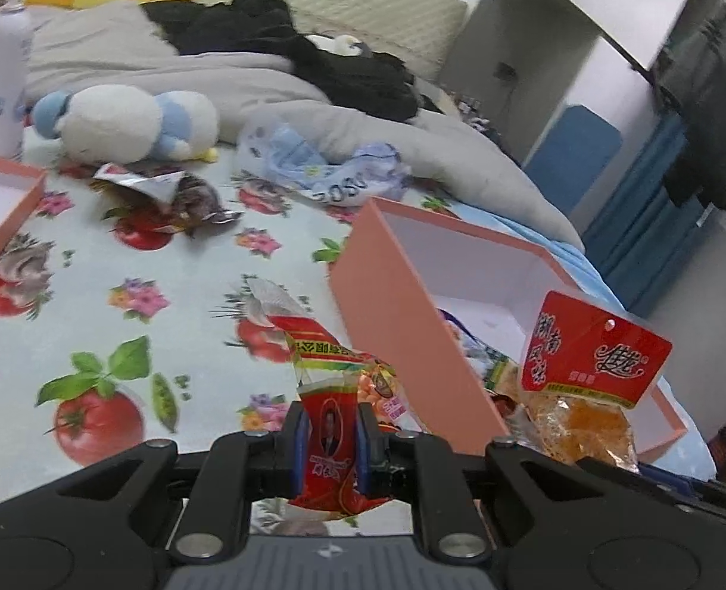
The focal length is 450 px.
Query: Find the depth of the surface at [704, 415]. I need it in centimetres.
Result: 174
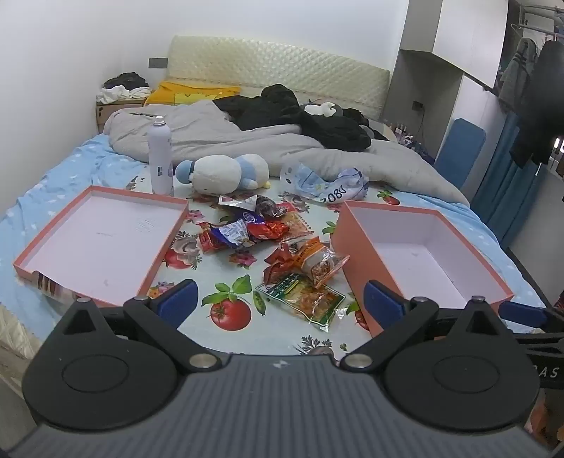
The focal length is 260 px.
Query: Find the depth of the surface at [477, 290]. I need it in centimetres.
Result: 48
